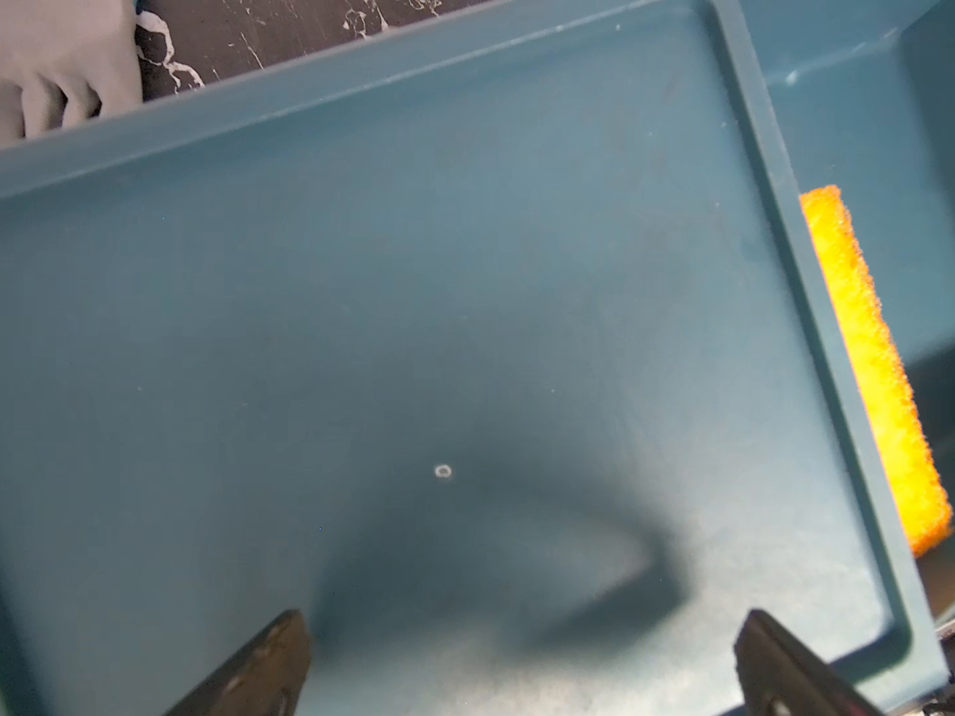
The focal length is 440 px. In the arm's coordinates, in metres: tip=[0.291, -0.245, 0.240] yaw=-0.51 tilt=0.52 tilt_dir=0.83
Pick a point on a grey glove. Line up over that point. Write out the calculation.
Grey glove: pixel (60, 50)
Where the gripper would land: (523, 619)
Gap right in the image: about -0.264 m
Gap up in the image: about 0.252 m
Image right, in the arm's axes = (cos(yaw), sin(yaw)) = (cos(-0.51), sin(-0.51)) = (0.873, -0.488)
Image up, in the arm's axes = (-sin(yaw), cos(yaw)) = (0.488, 0.873)
Move = gap right * image right + gap up * image up = -0.264 * (0.873, -0.488) + 0.252 * (0.488, 0.873) = (-0.107, 0.349) m
New position = tip + move = (0.291, -0.245) + (-0.107, 0.349) = (0.184, 0.104) m
Distance to move = sqrt((-0.107)^2 + 0.349^2) = 0.365 m
Lined up already (within 0.02 m)? 0.365 >= 0.02, so no
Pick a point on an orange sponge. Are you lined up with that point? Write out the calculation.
Orange sponge: pixel (924, 507)
Where the gripper would land: (523, 619)
Gap right in the image: about 0.141 m
Gap up in the image: about 0.014 m
Image right, in the arm's axes = (cos(yaw), sin(yaw)) = (cos(-0.51), sin(-0.51)) = (0.873, -0.488)
Image up, in the arm's axes = (-sin(yaw), cos(yaw)) = (0.488, 0.873)
Move = gap right * image right + gap up * image up = 0.141 * (0.873, -0.488) + 0.014 * (0.488, 0.873) = (0.130, -0.057) m
New position = tip + move = (0.291, -0.245) + (0.130, -0.057) = (0.421, -0.302) m
Distance to move = sqrt(0.130^2 + (-0.057)^2) = 0.142 m
Lined up (within 0.02 m)? 0.142 >= 0.02, so no
